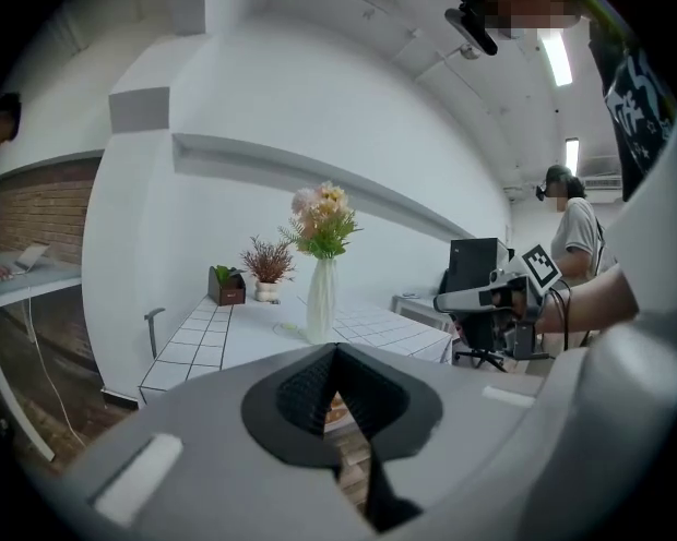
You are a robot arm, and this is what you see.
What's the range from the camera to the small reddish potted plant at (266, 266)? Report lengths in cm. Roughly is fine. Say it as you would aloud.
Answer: Sixty-three centimetres
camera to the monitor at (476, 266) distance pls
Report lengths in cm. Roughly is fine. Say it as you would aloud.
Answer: Ninety-one centimetres
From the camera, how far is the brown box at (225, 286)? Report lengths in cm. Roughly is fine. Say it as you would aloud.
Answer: Fifty-two centimetres
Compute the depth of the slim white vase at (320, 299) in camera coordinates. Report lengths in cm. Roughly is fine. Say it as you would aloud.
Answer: Thirty-seven centimetres
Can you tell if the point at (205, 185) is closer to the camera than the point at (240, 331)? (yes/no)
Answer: No
